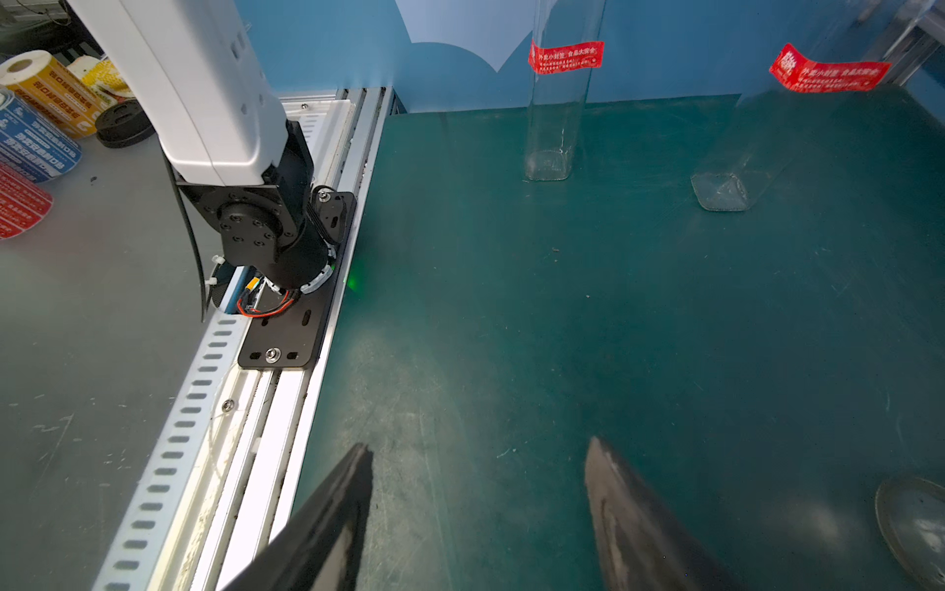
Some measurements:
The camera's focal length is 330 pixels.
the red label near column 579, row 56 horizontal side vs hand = right
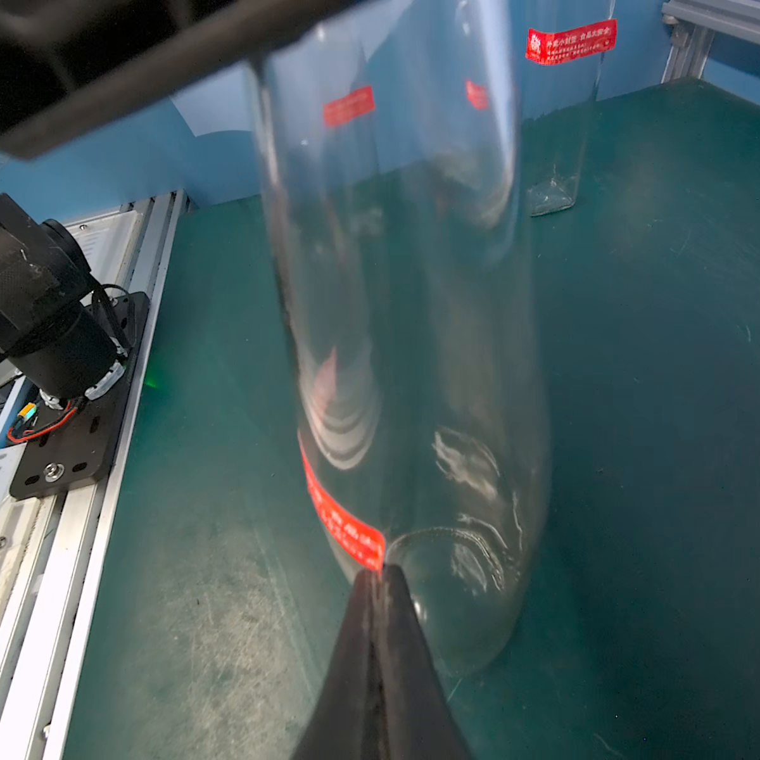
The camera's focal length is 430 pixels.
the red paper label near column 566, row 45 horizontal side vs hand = right
